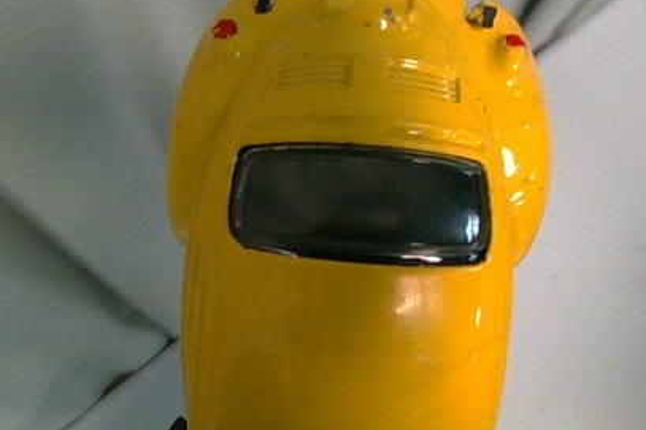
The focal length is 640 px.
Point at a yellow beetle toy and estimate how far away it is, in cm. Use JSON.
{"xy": [359, 157], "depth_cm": 6.6}
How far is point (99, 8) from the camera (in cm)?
14.4
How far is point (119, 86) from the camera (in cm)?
16.6
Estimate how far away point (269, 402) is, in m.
0.069
